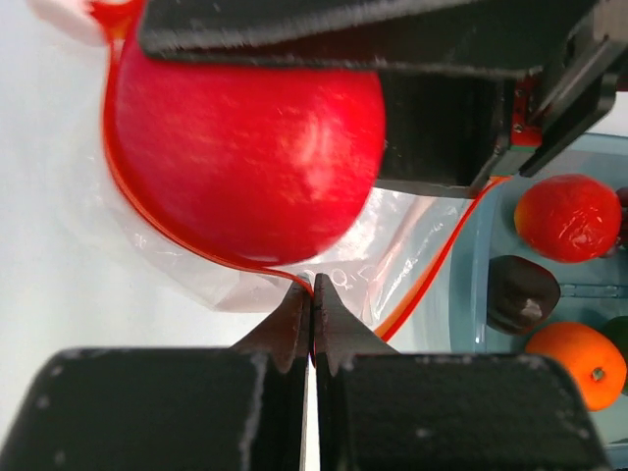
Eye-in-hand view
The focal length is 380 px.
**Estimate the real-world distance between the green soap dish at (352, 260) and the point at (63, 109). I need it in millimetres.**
No green soap dish in view

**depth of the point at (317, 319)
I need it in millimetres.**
98

